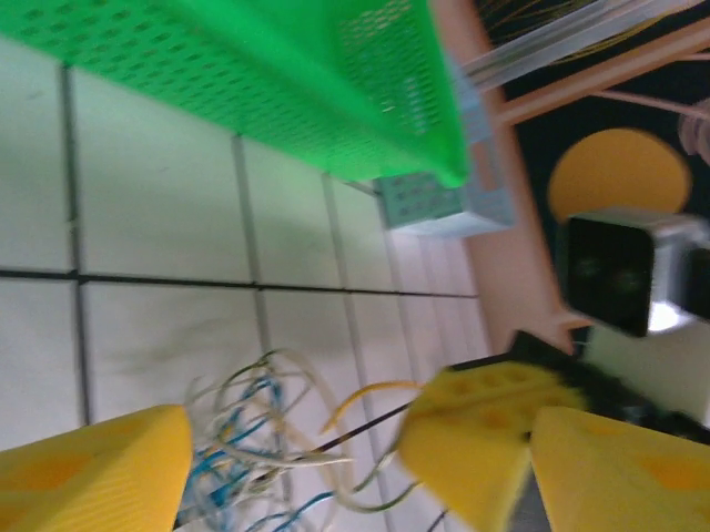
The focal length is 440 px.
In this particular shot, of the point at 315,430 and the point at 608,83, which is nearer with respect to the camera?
the point at 315,430

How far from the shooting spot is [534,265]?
0.704 m

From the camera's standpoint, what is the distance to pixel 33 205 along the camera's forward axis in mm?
158

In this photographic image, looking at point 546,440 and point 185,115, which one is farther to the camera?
point 185,115

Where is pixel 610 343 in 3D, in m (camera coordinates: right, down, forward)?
(0.103, 0.030, 0.174)

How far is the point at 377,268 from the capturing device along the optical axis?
39.7 cm

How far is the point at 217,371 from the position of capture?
0.694ft

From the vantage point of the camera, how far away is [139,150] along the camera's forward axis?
0.668 ft

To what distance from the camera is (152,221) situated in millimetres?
201

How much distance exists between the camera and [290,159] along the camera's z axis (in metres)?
0.314

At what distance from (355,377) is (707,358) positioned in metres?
0.215

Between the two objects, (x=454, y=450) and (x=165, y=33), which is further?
(x=165, y=33)

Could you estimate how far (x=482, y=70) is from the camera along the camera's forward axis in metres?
0.744

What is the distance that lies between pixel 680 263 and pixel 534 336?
0.070 meters

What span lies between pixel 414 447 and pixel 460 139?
29.7 centimetres

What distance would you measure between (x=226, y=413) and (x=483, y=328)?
528 millimetres

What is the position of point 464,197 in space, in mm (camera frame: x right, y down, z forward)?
(99, -63, 388)

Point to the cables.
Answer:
[256, 444]
